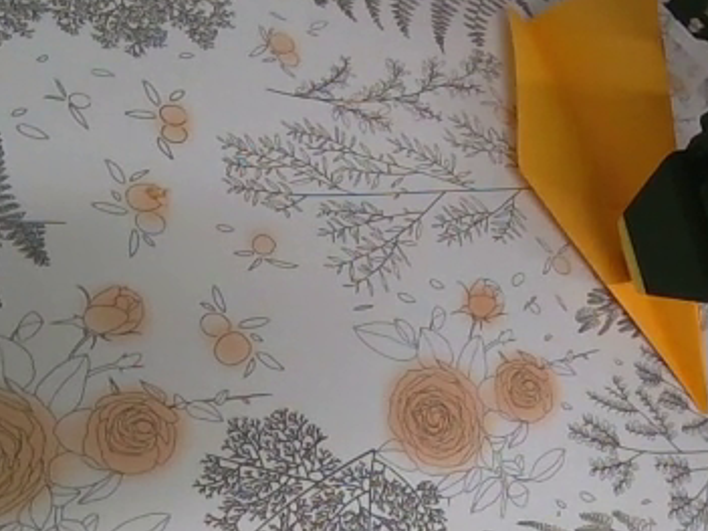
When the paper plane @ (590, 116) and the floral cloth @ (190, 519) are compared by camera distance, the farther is the paper plane.
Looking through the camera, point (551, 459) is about 29.4 cm away.
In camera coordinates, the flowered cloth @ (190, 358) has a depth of 26.3 cm.
